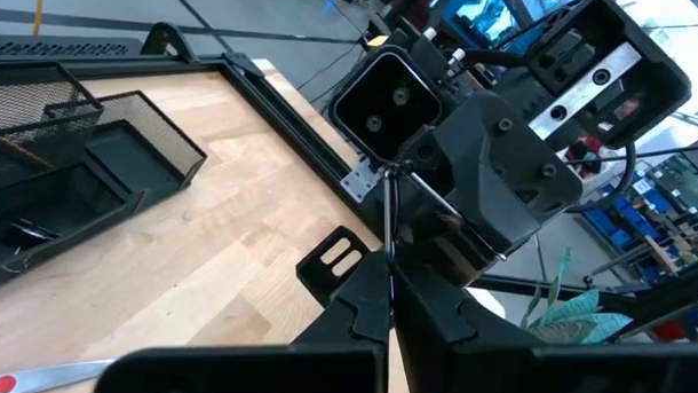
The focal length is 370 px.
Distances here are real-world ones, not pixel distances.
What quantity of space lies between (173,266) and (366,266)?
0.315 meters

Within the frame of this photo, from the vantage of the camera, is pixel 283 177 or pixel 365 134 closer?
pixel 365 134

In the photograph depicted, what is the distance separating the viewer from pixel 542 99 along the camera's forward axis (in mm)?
161

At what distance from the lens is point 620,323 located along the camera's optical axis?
1.588ft

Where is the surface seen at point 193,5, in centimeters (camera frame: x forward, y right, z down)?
(257.3, -107.8, -132.9)

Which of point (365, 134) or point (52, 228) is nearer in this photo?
point (365, 134)

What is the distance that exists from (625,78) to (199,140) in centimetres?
45.7

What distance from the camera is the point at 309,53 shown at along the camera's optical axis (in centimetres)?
347.6

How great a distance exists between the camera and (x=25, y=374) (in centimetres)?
23.4

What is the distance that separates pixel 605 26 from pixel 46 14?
86.90 inches

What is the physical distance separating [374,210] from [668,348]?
1.927ft

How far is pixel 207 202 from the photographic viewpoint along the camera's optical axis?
0.430 meters

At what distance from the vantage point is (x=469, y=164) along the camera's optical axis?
0.136 metres

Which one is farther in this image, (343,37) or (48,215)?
(343,37)

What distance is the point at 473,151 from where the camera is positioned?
0.139 metres

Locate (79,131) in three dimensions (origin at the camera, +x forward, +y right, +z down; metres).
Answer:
(0.287, -0.210, -0.051)

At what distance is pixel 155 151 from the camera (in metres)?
0.413

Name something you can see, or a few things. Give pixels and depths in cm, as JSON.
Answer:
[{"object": "thin black pen", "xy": [31, 230], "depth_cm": 27.6}]
